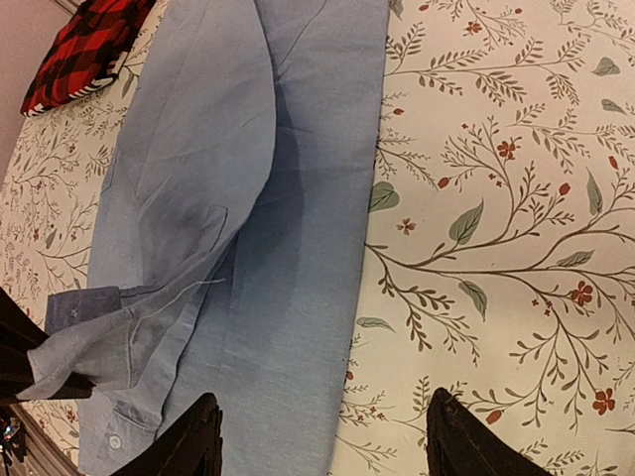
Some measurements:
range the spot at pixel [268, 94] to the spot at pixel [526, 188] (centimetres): 20.2
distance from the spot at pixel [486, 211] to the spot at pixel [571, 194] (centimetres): 6.3
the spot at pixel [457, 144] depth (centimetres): 20.8
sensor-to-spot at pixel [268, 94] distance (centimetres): 25.1
